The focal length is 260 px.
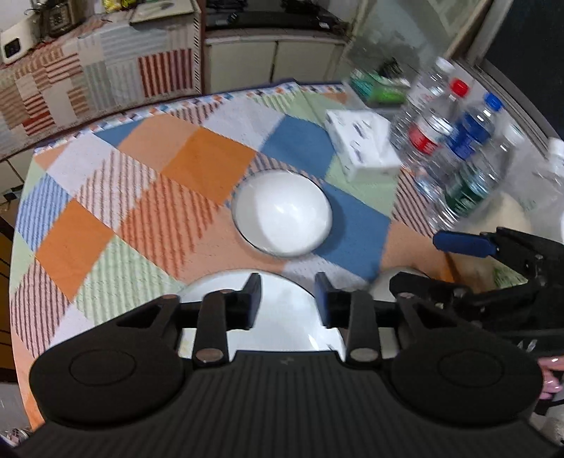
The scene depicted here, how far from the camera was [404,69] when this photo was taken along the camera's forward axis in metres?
0.50

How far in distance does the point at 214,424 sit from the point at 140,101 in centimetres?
136.6

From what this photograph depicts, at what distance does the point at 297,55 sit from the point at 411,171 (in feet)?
3.44

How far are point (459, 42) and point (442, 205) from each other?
0.64 metres

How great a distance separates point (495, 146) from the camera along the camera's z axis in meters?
0.26

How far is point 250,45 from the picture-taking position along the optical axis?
1039 millimetres

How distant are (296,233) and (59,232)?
37.5 centimetres

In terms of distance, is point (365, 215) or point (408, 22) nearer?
point (365, 215)

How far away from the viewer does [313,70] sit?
4.227 feet

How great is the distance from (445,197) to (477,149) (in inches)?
3.79

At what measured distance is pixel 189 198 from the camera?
14.47 inches

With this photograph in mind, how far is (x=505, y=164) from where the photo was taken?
26.3 centimetres

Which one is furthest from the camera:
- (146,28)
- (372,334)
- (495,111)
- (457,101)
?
(146,28)

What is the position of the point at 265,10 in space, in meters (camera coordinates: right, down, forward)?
(-0.095, -1.047, 1.014)

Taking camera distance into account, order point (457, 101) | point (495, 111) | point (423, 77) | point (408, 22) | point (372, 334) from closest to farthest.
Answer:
1. point (372, 334)
2. point (495, 111)
3. point (457, 101)
4. point (423, 77)
5. point (408, 22)

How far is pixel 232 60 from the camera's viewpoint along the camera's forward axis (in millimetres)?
1078

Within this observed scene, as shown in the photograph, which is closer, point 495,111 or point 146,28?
point 495,111

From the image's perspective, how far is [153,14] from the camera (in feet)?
2.36

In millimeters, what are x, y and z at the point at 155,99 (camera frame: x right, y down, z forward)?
(-632, -583, 1085)

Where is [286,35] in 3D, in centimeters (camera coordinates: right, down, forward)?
(0.7, -88.1, 104.8)

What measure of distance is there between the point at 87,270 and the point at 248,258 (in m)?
0.23

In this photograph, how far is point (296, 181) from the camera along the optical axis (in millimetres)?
345

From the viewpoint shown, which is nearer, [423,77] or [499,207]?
[499,207]
